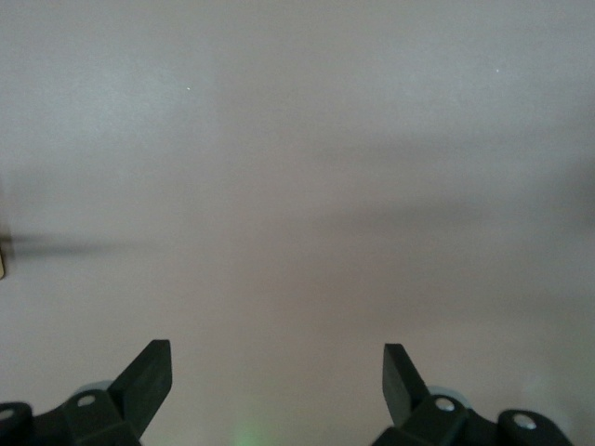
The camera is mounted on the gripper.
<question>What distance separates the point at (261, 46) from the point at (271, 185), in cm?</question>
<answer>Roughly 18.5 centimeters.</answer>
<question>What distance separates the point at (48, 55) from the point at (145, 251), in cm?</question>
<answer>Roughly 28.0 centimeters.</answer>
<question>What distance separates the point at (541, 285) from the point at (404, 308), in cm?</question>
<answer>Roughly 24.4 centimeters.</answer>
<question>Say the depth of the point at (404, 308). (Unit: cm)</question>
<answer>The camera is 60.1 centimeters from the point at (404, 308).</answer>
